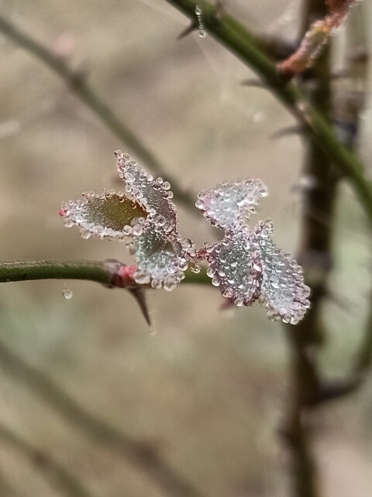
* **the young rose leaf located at [280, 279] depth from viewpoint:** 11.0 cm
* **pixel [174, 269] camera depth:** 10.6 cm
* **pixel [126, 224] z-depth:** 11.2 cm
* **dist pixel [174, 269] to the young rose leaf located at [280, 279]:** 1.4 cm
* **pixel [126, 224] to pixel [284, 309] straight line:** 2.4 cm
